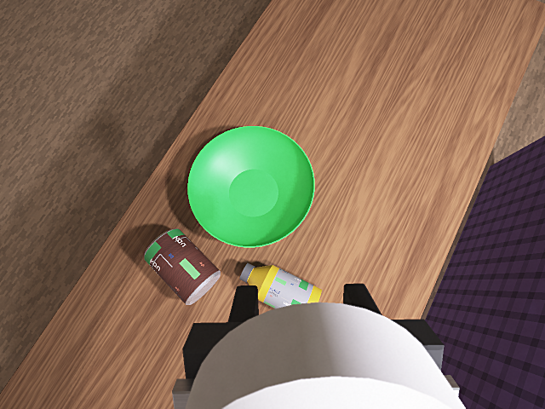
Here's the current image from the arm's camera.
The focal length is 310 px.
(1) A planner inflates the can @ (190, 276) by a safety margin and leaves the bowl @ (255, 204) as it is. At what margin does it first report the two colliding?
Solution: about 0.03 meters
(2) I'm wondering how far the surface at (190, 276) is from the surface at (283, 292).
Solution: about 0.15 meters
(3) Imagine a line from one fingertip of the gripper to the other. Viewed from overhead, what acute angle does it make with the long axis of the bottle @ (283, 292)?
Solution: about 27°
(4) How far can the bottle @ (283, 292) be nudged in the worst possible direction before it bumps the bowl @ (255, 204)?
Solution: about 0.03 meters
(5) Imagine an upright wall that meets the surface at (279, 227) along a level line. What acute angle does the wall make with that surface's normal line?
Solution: about 38°
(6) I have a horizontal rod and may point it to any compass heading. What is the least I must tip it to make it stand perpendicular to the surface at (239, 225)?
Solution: about 60°
